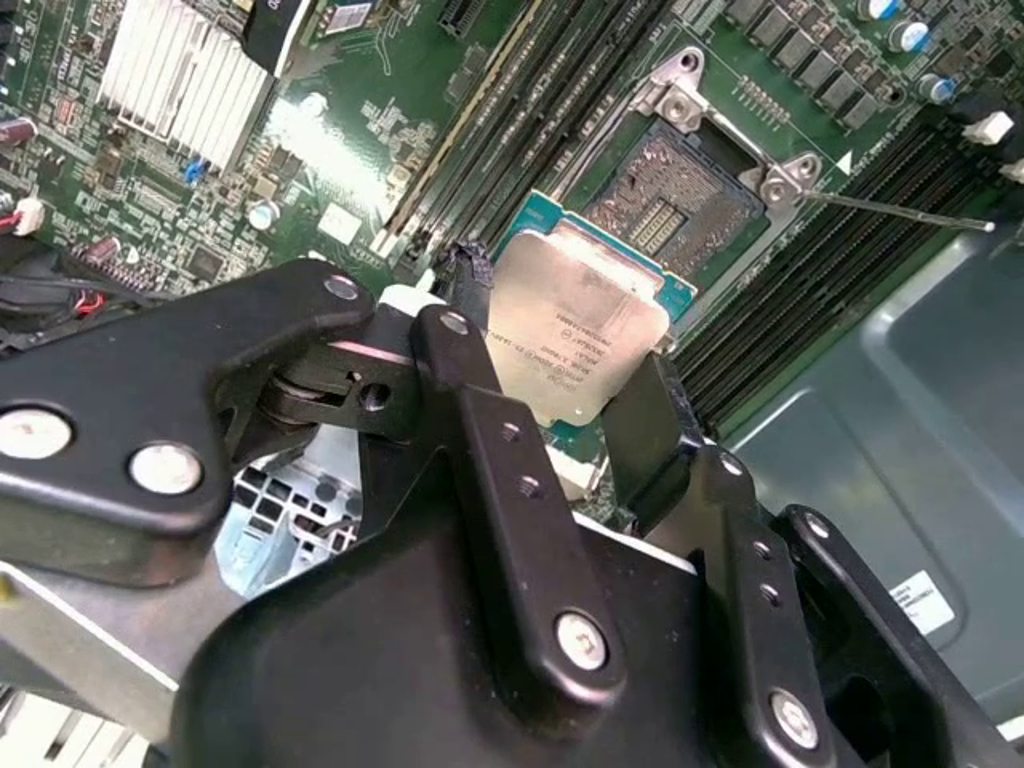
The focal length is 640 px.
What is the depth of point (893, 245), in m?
0.231
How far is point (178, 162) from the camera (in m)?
0.226
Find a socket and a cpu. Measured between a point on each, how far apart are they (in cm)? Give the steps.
Socket: pixel (672, 189), depth ≈ 22.3 cm
Cpu: pixel (568, 328), depth ≈ 15.0 cm
Gap across the image ≈ 7.0 cm
Depth gap = 22.3 - 15.0 = 7.3 cm
Distance = √(gap across the image² + depth gap²) = √(7.0² + 7.3²) = 10.1 cm
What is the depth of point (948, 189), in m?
0.219
